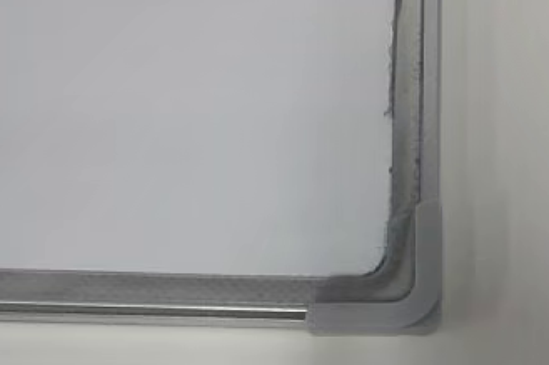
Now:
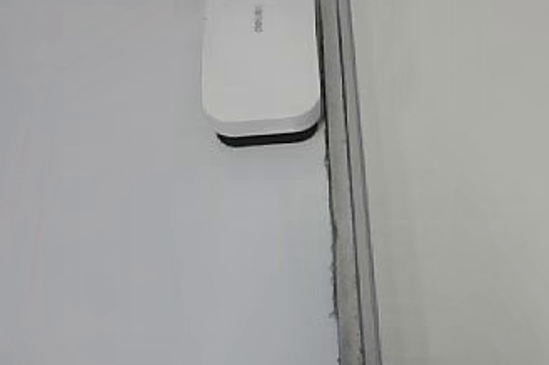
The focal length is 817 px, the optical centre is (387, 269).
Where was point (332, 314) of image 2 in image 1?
[388, 111]
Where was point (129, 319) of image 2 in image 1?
[147, 89]
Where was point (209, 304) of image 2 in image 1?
[242, 80]
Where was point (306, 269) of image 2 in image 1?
[359, 47]
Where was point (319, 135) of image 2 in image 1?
out of view
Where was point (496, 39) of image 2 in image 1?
out of view
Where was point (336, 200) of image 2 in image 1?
out of view
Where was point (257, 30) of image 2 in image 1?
out of view
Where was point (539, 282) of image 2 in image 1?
out of view
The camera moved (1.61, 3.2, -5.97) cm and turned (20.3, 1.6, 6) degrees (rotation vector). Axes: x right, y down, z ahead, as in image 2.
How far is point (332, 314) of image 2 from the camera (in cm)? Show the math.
In image 1: (388, 111)
Lens distortion: small
With the camera's turn undone = (388, 111) rotated by (-20.3, -1.6, -6) degrees = (364, 405)
Disparity in y = 405 - 314 = 91 px
Pixels from centre = 405 - 269 = 136 px
Depth = (focal length * move down - pixels from centre * move ahead) / disparity = (817 * 3.2 - 136 * (-5.97)) / 91 = (2614.4 - (-811.92)) / 91 = 3426.32 / 91 = 37.7 cm
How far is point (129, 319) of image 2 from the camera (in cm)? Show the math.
In image 1: (147, 89)
Lens distortion: small
With the camera's turn undone = (147, 89) rotated by (-20.3, -1.6, -6) degrees = (122, 409)
Disparity in y = 409 - 319 = 90 px
Pixels from centre = 409 - 269 = 140 px
Depth = (focal length * move down - pixels from centre * move ahead) / disparity = (817 * 3.2 - 140 * (-5.97)) / 90 = (2614.4 - (-835.8)) / 90 = 3450.2 / 90 = 38.3 cm
